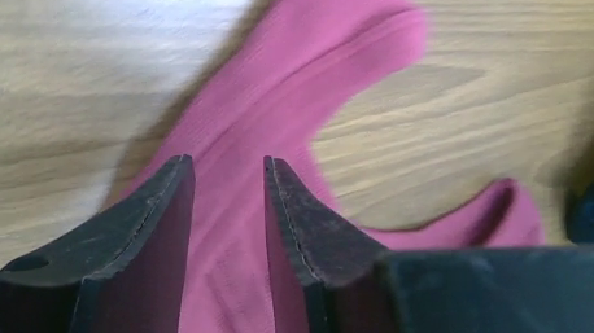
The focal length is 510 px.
Please find the distance between the red ribbed cloth located at (x=337, y=33) and the gripper's fingertips. In cm, please. 8.3 cm
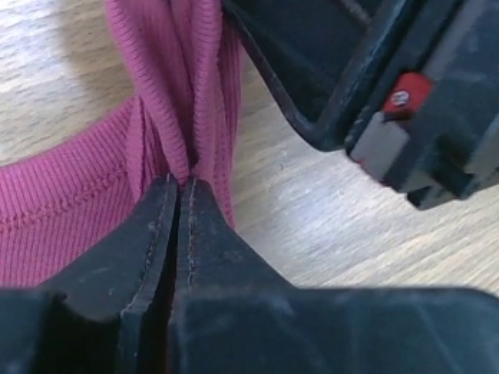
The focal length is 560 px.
Please find the distance between the red ribbed cloth located at (x=2, y=227) and the gripper's fingertips. In cm, please. 5.1 cm
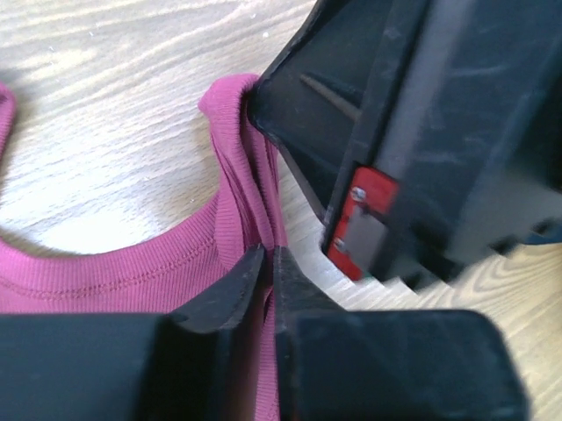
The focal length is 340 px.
Please find the distance between the red ribbed cloth located at (x=154, y=275) and the gripper's fingertips. In cm, please. 5.6 cm
